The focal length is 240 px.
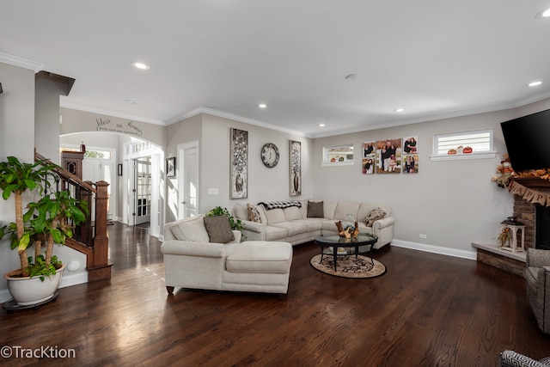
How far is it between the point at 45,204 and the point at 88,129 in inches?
85.7

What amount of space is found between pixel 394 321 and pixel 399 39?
2.71m

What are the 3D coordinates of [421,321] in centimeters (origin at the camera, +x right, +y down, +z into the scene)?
(143, 135, 237)

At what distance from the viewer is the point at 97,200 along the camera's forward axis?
11.3ft

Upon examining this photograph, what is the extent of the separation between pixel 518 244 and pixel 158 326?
523cm

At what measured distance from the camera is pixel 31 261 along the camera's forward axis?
2.73 metres

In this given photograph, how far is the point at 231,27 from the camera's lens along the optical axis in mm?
2113

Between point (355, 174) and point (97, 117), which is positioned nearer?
point (97, 117)

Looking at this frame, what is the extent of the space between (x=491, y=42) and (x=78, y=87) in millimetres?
5035

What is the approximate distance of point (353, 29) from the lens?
2.14 m

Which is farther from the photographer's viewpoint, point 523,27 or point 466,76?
point 466,76

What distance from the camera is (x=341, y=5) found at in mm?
1849

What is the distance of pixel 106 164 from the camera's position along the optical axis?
777cm

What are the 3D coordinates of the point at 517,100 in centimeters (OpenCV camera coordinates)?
(385, -132, 384)

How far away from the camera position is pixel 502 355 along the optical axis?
44.4 inches

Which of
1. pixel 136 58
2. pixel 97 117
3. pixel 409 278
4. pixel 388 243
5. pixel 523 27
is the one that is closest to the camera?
pixel 523 27

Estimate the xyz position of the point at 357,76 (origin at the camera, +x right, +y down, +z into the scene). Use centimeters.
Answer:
(105, -136, 306)

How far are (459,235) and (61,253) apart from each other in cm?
635

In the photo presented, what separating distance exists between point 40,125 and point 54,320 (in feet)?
8.76

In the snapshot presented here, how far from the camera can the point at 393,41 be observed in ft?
7.63

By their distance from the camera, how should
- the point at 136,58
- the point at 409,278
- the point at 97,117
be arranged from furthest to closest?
the point at 97,117 → the point at 409,278 → the point at 136,58

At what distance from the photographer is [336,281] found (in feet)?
10.9

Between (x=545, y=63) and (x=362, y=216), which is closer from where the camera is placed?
(x=545, y=63)
